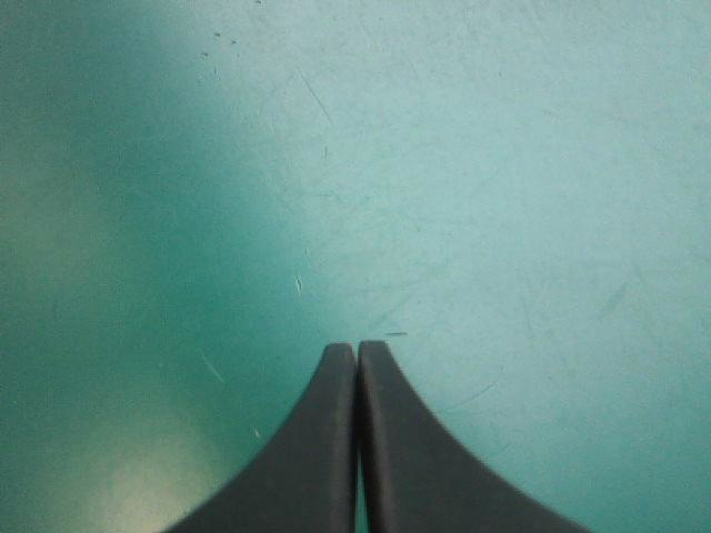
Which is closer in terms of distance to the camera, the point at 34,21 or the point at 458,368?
the point at 458,368

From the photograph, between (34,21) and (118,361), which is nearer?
(118,361)

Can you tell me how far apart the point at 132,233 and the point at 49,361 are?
68mm

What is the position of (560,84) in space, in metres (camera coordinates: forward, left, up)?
(0.278, -0.105, 0.078)

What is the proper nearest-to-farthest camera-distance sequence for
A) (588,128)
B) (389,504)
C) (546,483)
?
(389,504) < (546,483) < (588,128)

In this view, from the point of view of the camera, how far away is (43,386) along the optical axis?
24.8 cm

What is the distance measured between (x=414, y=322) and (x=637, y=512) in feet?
0.376

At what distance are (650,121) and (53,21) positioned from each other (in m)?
0.318

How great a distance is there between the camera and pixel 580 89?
277 millimetres

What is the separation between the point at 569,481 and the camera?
0.743 ft

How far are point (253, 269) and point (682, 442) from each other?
197 millimetres

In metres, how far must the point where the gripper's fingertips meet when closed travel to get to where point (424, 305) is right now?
0.134

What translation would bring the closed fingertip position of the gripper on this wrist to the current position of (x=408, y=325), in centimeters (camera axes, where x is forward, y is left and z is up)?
(12.7, -2.4, -0.8)

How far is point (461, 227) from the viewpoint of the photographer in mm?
259

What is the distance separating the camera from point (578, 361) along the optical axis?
24.0 centimetres

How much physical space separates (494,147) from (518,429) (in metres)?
0.131

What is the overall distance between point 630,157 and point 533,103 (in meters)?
0.052

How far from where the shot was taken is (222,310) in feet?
0.832

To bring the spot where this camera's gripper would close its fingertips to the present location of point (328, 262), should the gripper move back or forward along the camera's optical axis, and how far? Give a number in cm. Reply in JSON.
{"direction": "forward", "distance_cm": 13.8}

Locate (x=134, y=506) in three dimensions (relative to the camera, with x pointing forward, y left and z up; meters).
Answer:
(0.232, 0.090, -0.112)

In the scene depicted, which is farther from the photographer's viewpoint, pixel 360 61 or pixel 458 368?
pixel 360 61

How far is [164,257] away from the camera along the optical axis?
262mm

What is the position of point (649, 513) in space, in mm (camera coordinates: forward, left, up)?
(221, -119, -110)

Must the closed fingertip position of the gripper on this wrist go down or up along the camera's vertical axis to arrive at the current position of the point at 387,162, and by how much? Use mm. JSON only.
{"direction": "up", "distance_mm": 69}

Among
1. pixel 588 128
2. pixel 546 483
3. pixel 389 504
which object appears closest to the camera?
pixel 389 504

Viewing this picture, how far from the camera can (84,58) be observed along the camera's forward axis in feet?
0.978

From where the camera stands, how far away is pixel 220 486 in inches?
9.17
